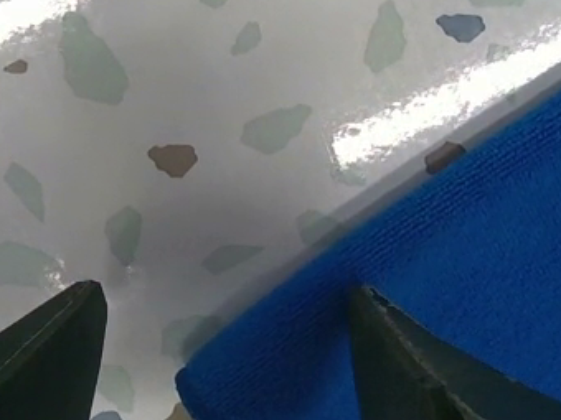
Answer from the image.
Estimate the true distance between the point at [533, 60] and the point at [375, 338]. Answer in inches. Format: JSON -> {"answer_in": 3.1}
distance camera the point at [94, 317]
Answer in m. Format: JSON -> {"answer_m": 0.140}
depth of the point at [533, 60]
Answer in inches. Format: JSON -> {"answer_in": 6.0}
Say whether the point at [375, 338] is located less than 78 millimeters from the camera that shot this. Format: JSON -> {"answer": false}
